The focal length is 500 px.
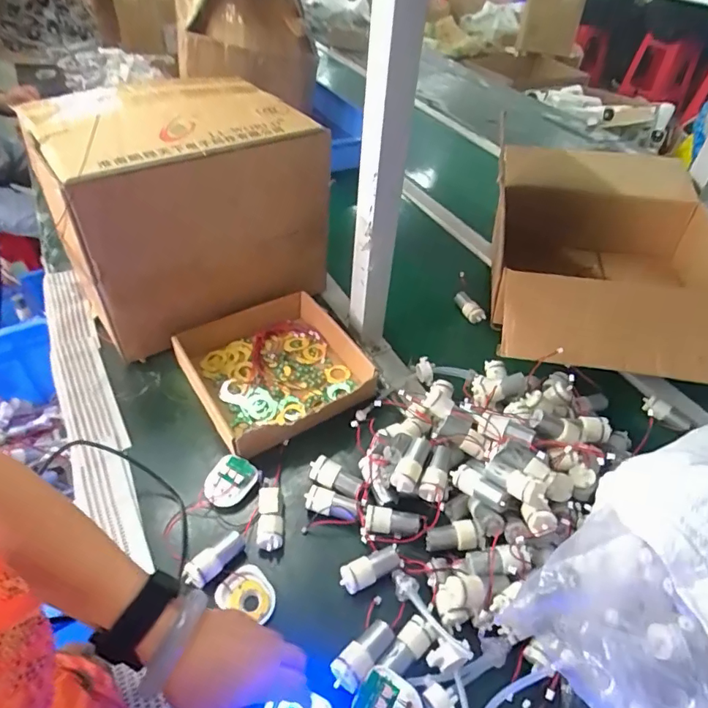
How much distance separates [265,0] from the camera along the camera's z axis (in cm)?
124.6

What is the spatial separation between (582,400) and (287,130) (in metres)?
0.544

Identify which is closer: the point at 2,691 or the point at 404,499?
the point at 2,691

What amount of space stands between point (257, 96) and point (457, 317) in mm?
558

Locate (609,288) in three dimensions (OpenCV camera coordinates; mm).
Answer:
(360, -92, 700)

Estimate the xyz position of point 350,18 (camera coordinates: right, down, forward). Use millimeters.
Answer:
(-14, -1385, 2052)

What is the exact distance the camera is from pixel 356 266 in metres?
0.682

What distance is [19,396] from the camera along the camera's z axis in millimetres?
891

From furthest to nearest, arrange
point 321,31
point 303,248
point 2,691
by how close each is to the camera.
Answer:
point 321,31
point 303,248
point 2,691

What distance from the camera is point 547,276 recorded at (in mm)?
733

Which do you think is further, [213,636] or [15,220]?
[15,220]

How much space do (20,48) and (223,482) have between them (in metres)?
1.892

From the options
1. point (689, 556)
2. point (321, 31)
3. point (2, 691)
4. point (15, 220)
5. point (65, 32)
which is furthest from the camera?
point (321, 31)

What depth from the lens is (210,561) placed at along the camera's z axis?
0.501 meters

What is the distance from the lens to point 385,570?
0.508m

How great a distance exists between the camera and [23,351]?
0.862 metres

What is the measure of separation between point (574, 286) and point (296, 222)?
435 millimetres

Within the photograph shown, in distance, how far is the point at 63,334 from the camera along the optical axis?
751mm

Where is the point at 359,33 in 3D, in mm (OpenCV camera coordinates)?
(22, -1261, 1954)

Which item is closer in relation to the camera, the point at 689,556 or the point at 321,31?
the point at 689,556

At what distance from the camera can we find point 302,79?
3.883 feet

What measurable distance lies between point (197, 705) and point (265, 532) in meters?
0.191

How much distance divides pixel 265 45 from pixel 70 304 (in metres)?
0.681
